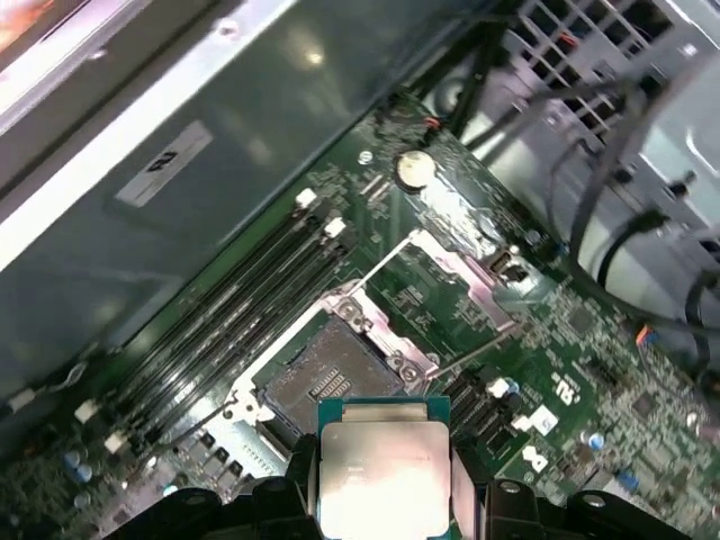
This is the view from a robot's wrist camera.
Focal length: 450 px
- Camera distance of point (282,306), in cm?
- Maybe 23.2 centimeters.
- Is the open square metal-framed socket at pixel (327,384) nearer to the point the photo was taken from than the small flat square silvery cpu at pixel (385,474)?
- No
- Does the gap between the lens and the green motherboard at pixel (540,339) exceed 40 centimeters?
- No
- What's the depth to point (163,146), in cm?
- It's roughly 11.6 centimeters from the lens.
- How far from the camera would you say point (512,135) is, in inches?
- Maybe 10.3 inches.
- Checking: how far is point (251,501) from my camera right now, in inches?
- Approximately 4.2 inches.
